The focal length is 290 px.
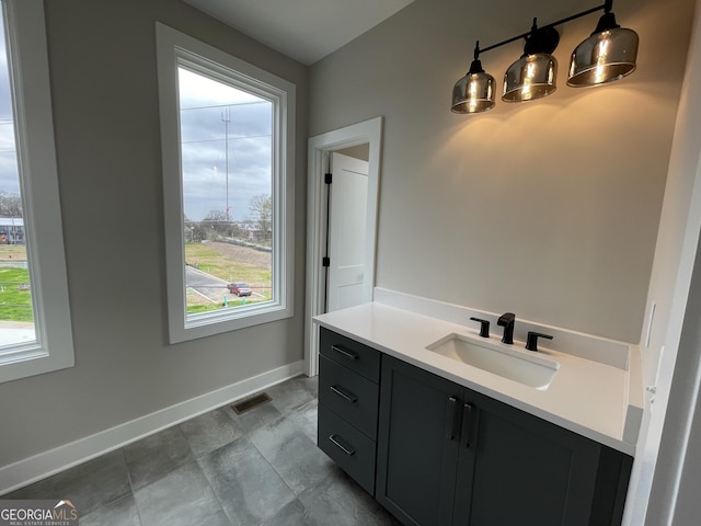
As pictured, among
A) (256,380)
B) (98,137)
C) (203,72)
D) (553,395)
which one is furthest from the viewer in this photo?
(256,380)

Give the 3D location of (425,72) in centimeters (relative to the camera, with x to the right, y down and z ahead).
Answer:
(44, -111, 171)

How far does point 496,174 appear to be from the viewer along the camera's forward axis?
1467 millimetres

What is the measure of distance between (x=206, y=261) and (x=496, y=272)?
1.92 metres

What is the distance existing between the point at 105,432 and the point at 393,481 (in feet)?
5.69

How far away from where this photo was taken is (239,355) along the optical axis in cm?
233

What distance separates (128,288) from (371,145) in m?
1.79

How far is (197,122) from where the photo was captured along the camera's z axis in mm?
1986

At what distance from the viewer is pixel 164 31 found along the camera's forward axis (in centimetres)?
171

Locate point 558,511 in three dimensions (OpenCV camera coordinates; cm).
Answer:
(63, 75, 89)

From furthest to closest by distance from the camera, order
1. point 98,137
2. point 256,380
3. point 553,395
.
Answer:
1. point 256,380
2. point 98,137
3. point 553,395

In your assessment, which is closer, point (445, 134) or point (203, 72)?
point (445, 134)

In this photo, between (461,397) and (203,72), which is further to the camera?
(203,72)

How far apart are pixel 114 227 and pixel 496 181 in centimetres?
211

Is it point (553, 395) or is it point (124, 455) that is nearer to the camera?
point (553, 395)

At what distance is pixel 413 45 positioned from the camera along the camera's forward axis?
5.74ft

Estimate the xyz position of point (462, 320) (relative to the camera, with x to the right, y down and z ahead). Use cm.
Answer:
(62, 32, 162)

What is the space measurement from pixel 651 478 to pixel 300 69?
2.89m

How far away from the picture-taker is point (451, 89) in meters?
1.61

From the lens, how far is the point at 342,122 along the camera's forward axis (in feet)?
7.24

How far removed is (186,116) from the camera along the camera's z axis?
6.34 ft

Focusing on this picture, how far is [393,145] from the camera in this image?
189 centimetres

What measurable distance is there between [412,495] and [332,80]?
105 inches
